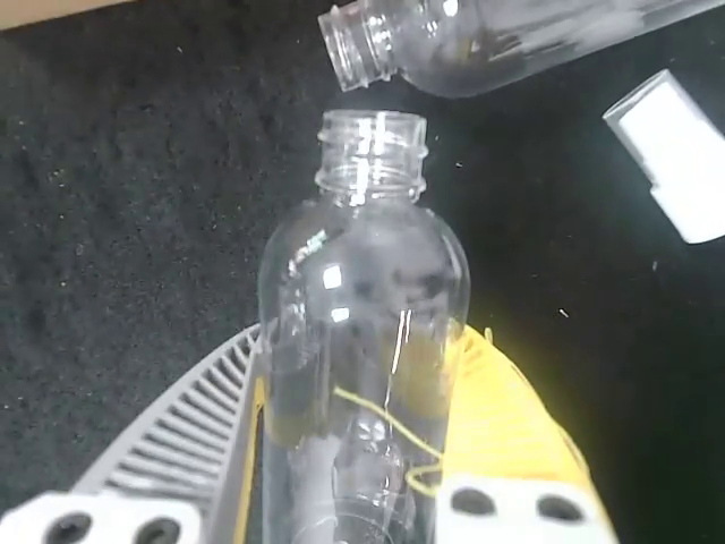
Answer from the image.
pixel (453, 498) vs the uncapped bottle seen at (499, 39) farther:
the uncapped bottle seen at (499, 39)
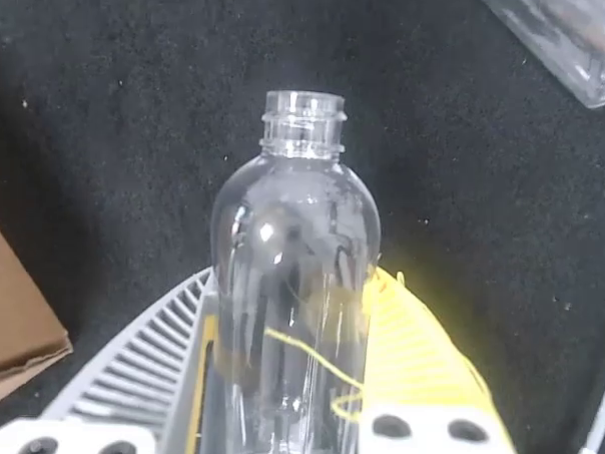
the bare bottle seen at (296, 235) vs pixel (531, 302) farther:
pixel (531, 302)
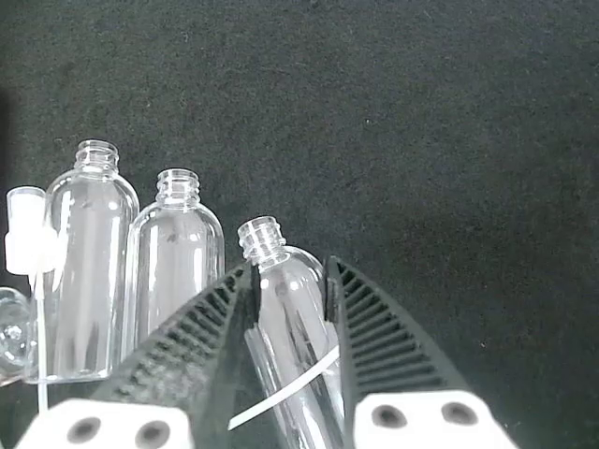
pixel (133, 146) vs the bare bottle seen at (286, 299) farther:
pixel (133, 146)
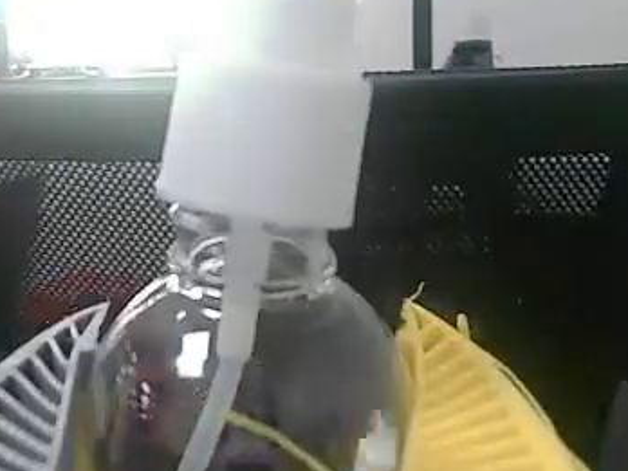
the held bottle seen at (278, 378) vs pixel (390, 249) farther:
pixel (390, 249)
